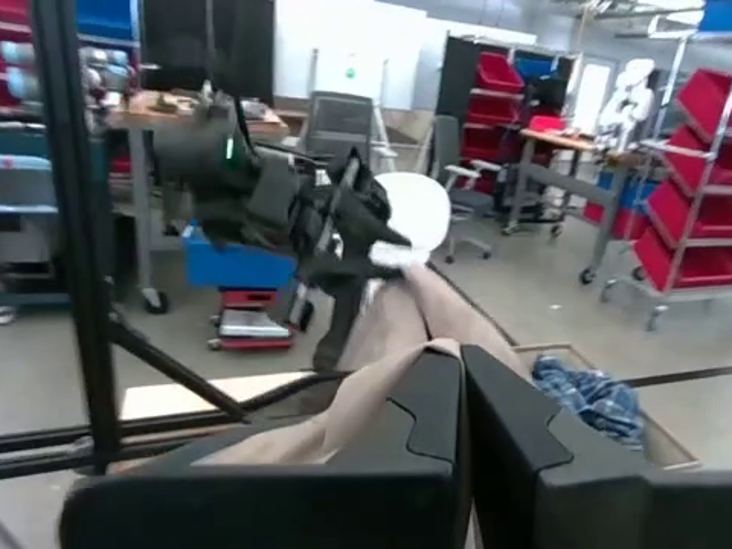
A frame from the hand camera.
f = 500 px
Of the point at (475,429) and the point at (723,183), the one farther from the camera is the point at (723,183).
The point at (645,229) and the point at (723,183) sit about 57cm from each other.
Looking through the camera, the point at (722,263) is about 312cm away.
